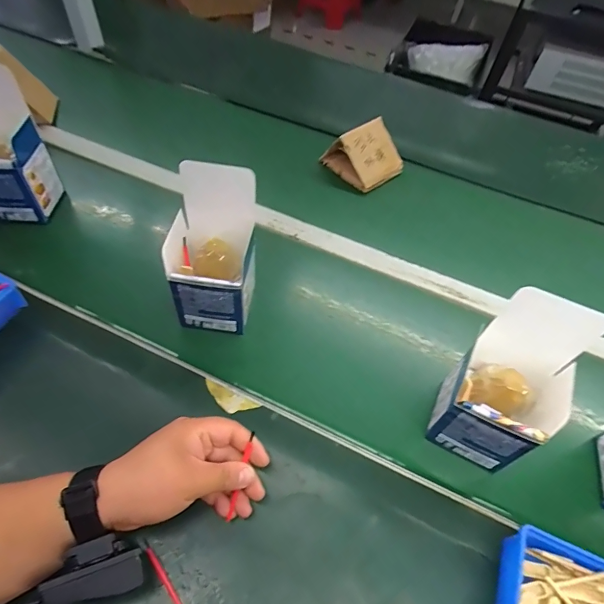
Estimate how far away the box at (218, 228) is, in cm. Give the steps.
Edge pixels: (223, 165), (201, 329)
Real span ~ 19.0 cm
Span in the image = sqrt((223 - 201)**2 + (329 - 165)**2) = 165 px
Focal length ~ 400 px
Distance = focal length * real span / span in the image = 400 * 19.0 / 165 = 46.1 cm
